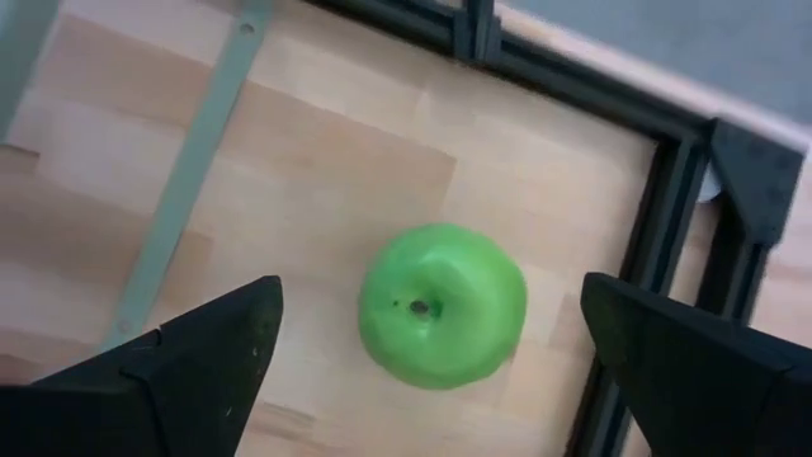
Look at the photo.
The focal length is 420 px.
Right now, the green apple at (442, 305) is 5.8 cm from the gripper tips.
